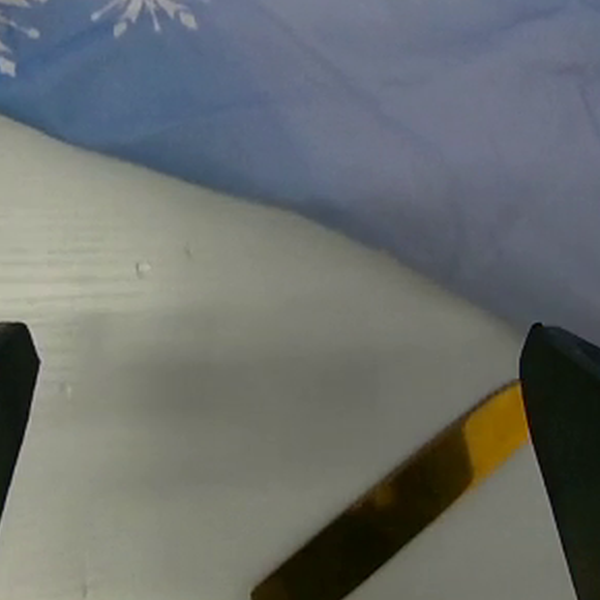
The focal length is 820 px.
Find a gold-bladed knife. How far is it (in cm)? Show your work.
Pixel: (383, 530)
Opposite edges: (309, 541), (352, 591)
Apparent size = √((352 − 309)² + (591 − 541)²) = 66 px
Actual size ≈ 1.7 cm
Depth = focal length × actual size ÷ apparent size = 820 × 1.7 ÷ 66 = 21.1 cm
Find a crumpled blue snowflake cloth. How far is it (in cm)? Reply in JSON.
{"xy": [443, 1], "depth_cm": 22.3}
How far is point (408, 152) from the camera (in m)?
0.22
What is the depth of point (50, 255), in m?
0.20
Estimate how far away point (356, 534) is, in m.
0.20
